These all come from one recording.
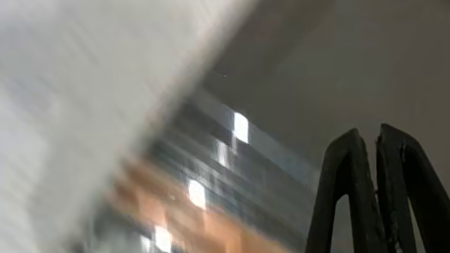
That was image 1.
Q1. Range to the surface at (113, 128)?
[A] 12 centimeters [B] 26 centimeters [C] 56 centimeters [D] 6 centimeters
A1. [B]

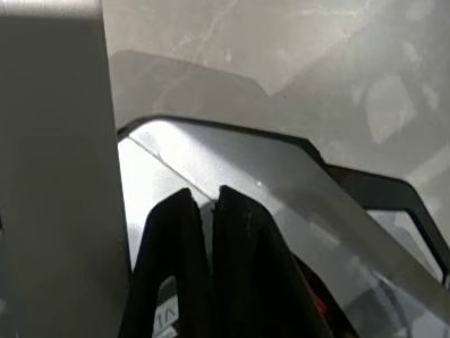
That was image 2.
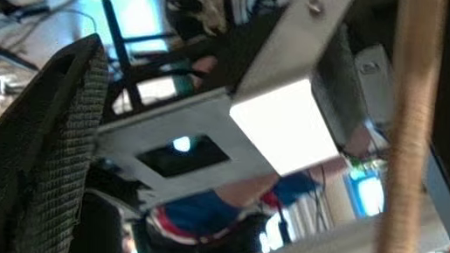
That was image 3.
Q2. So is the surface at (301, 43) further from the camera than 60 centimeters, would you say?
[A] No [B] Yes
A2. [A]

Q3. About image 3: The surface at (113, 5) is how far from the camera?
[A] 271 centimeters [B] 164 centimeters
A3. [B]

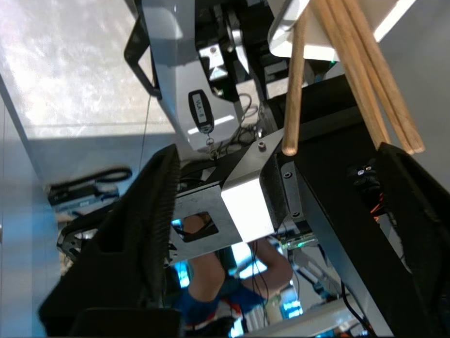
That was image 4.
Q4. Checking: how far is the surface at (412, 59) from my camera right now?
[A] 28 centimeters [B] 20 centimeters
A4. [B]

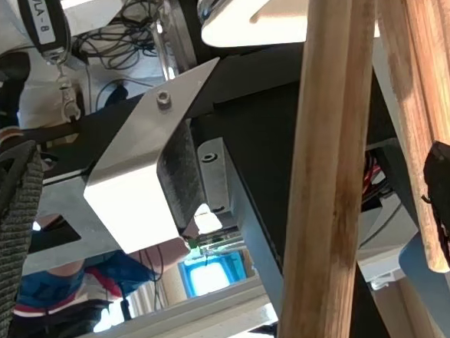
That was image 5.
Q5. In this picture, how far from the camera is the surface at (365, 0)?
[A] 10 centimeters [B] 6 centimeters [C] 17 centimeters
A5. [A]

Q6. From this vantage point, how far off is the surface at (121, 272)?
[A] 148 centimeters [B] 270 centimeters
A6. [A]

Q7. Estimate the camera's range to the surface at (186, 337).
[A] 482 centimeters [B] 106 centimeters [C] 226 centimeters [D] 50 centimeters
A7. [B]

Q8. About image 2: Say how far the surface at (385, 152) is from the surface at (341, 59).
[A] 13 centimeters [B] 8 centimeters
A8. [A]

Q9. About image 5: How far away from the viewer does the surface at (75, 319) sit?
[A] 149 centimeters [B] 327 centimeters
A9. [A]

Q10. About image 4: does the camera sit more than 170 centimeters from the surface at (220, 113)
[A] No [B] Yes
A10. [A]

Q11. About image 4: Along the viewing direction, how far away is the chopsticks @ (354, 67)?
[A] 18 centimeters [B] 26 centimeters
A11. [A]

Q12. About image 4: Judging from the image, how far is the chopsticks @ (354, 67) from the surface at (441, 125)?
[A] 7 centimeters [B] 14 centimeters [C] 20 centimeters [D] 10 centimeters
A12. [A]

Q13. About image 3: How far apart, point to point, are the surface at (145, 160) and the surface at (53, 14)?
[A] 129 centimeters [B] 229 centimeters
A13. [A]

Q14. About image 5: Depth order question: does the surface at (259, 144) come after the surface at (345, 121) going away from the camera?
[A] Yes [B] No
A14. [A]

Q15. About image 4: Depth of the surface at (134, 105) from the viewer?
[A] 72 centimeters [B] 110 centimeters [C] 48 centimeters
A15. [B]

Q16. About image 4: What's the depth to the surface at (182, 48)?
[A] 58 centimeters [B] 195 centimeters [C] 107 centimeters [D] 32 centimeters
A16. [A]

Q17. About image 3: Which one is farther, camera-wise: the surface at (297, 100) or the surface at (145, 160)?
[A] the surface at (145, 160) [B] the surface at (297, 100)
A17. [A]

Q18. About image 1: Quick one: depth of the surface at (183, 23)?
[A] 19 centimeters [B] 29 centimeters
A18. [B]

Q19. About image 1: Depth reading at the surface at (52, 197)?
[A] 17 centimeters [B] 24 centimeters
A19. [B]

